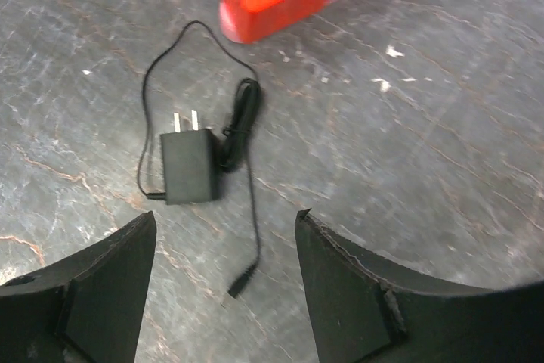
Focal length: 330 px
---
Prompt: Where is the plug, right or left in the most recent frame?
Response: left

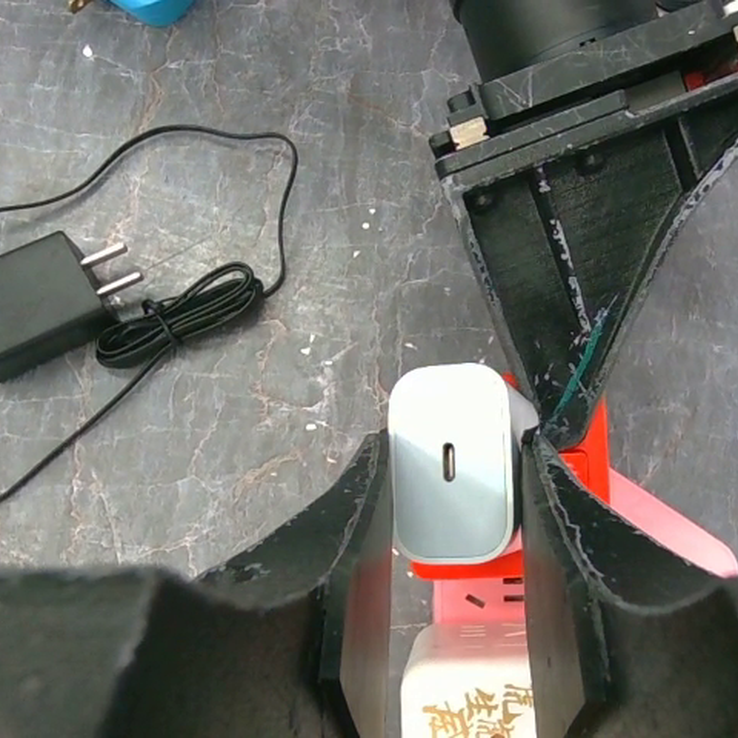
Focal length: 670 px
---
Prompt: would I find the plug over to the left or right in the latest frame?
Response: left

